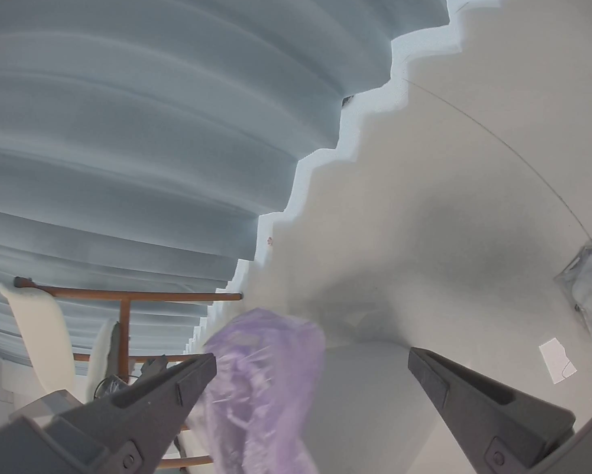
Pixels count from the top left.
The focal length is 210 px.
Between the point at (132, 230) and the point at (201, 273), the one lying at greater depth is the point at (201, 273).
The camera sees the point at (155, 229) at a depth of 20.0 inches.
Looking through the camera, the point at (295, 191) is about 23.5 inches away.
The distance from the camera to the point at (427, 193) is 11.1 inches.
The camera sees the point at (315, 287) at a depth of 17.6 inches.
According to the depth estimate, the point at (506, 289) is 6.6 inches from the camera.
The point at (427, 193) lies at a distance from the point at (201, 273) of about 28.0 inches.
